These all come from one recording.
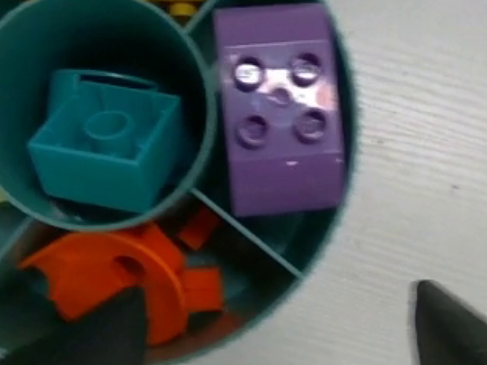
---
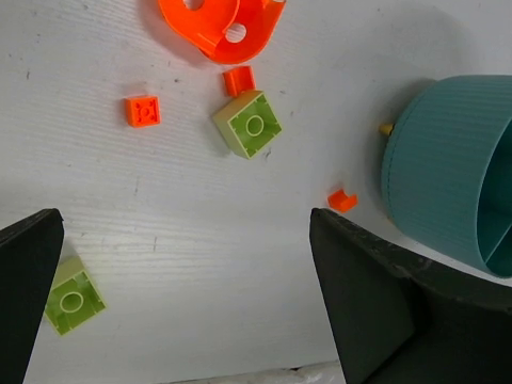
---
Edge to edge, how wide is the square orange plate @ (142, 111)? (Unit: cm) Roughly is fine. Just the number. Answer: 2
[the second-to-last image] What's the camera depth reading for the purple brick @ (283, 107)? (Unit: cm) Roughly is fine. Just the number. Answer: 17
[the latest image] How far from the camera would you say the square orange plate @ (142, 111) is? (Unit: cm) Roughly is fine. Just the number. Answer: 24
